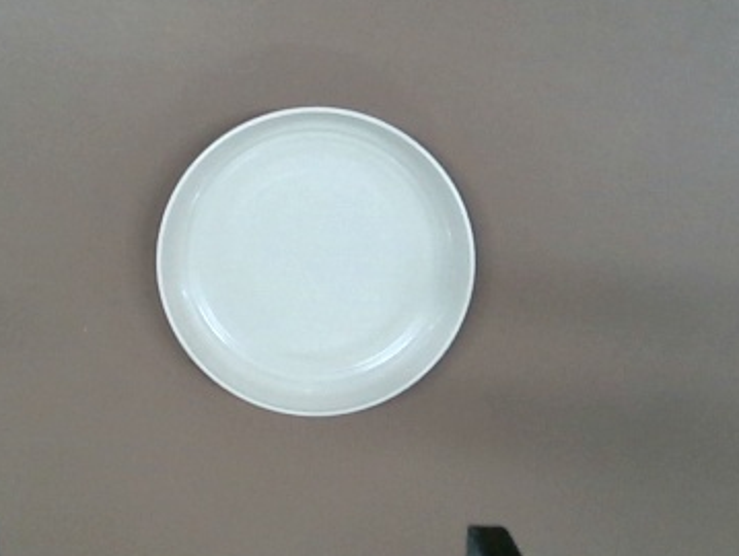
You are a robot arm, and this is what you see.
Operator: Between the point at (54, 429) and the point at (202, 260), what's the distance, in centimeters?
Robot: 16.6 cm
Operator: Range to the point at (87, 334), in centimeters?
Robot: 52.7 cm
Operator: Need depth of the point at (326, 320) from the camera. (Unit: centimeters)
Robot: 52.8 cm
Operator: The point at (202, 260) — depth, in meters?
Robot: 0.509 m
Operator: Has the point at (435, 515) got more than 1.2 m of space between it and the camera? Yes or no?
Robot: no
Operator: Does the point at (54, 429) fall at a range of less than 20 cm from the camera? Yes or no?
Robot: no
